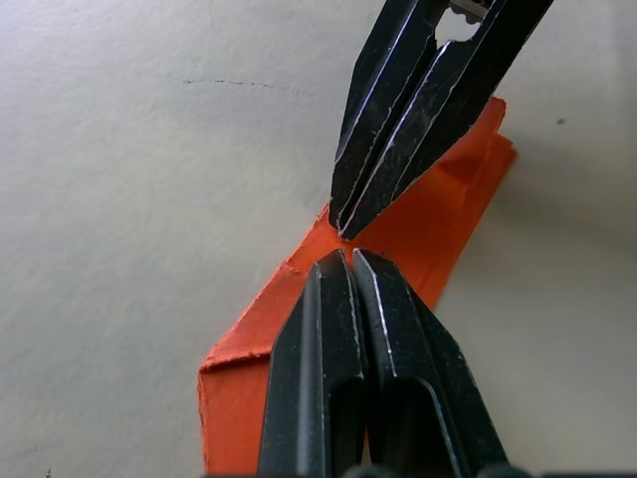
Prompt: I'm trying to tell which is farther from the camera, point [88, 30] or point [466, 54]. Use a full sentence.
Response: Ranking point [88, 30] and point [466, 54] by depth, the farther comes out as point [88, 30].

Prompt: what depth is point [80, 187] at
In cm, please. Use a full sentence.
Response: Point [80, 187] lies at roughly 11.5 cm from the camera.

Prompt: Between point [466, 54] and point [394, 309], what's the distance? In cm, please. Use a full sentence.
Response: Point [466, 54] and point [394, 309] are 5.6 cm apart.

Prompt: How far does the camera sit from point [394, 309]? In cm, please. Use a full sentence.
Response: The depth at point [394, 309] is 6.7 cm.

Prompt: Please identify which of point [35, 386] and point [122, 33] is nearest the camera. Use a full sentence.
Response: Of the two, point [35, 386] and point [122, 33], the one nearest the camera is point [35, 386].

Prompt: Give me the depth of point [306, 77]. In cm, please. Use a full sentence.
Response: The depth of point [306, 77] is 13.8 cm.

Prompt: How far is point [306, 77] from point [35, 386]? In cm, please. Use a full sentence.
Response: The 3D distance between point [306, 77] and point [35, 386] comes to 12.0 cm.

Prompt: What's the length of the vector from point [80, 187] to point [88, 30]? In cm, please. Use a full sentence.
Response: A string stretched from point [80, 187] to point [88, 30] would measure 7.4 cm.

